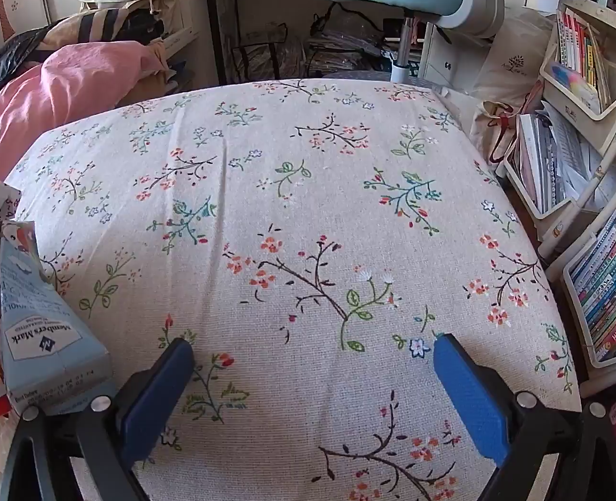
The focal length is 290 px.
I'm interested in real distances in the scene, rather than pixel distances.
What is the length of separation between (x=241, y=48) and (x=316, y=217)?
1.31 metres

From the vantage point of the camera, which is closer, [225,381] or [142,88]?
[225,381]

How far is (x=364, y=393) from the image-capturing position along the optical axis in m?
0.10

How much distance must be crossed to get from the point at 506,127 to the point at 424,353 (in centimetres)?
82.6

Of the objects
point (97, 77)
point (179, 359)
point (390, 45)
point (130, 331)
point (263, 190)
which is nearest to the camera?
point (179, 359)

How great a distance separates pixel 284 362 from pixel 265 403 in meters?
0.02

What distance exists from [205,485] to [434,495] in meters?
0.09

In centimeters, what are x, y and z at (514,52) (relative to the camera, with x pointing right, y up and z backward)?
(53.7, 52.9, -49.1)

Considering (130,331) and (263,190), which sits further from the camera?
(263,190)

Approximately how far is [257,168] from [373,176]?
74mm

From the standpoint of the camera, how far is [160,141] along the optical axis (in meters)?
0.21

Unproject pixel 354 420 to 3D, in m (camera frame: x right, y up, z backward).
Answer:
(0.017, -0.065, -0.097)

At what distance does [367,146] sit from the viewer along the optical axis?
196mm

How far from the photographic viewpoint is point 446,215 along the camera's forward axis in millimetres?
157

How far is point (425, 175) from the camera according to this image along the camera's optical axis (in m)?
0.18

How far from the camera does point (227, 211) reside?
16.2cm

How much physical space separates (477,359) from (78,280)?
216 mm

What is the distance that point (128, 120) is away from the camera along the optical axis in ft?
0.79

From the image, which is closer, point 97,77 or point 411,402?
point 411,402

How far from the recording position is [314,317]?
12.4cm

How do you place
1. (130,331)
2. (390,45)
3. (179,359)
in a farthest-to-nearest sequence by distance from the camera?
(390,45), (130,331), (179,359)

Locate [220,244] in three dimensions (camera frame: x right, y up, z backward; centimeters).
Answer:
(-4.6, 0.4, -14.9)

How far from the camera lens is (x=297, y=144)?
19.8 centimetres
